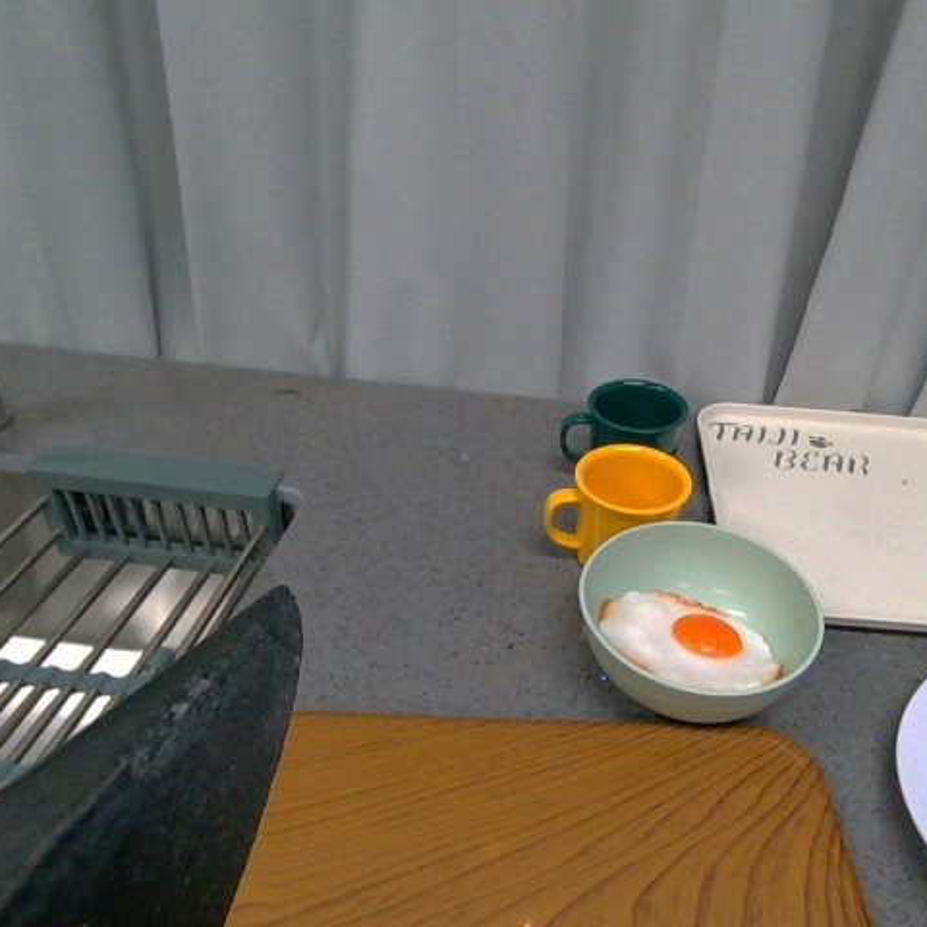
Estimate how far from the lens the wooden board seen at (398,819) is. Use m.
about 0.352m
Side of the wooden board seen at (398,819) with respect to the end effector: left or right?
left
What's the left-right and up-down distance between where the gripper is pointing and the fried egg? Use m.
right by 0.063m; down by 0.233m
Q: Based on the wrist camera image, which vertical direction must the end effector shift to point directly at the wooden board seen at (398,819)?
down
left/right distance from the fingertips to the pale green bowl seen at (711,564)
Use m.
right by 0.093m
